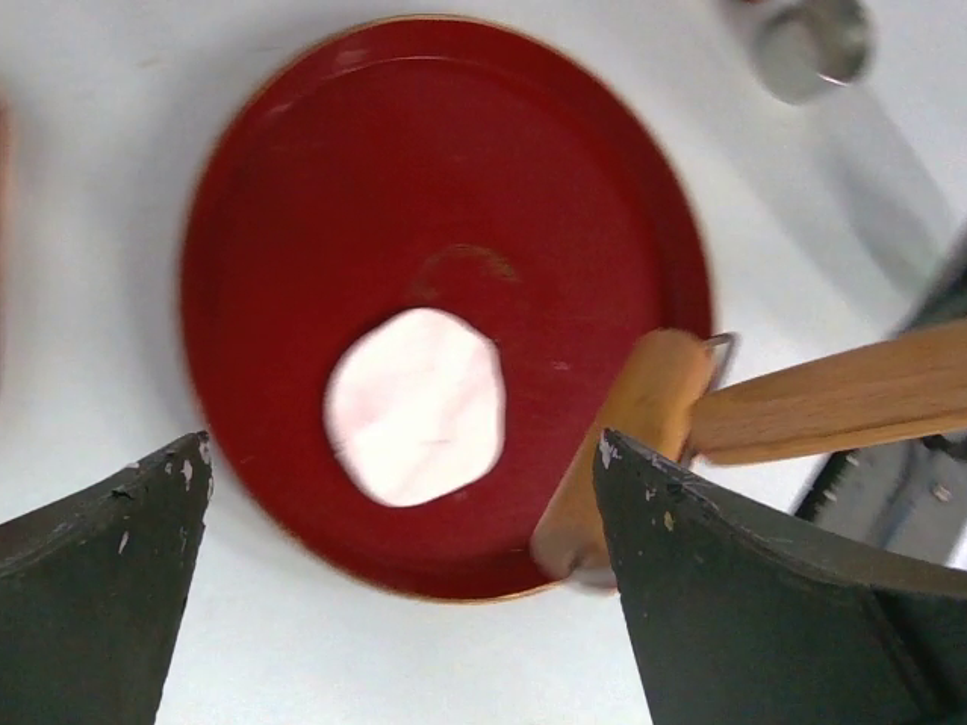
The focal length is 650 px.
<question>Which side of the gripper, left or right, faces toward the smooth wooden rolling pin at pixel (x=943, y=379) in the camera image?</question>
<answer>Right</answer>
<question>If the smooth wooden rolling pin were pushed directly toward the centre of the photo, which way would it move in the image, right or left?</question>
<answer>Left</answer>
